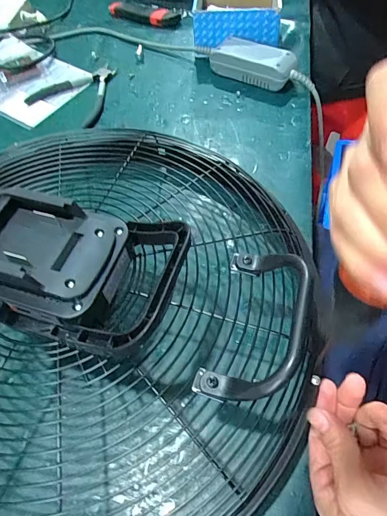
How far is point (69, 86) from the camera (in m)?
0.563
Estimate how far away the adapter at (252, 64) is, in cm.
56.2
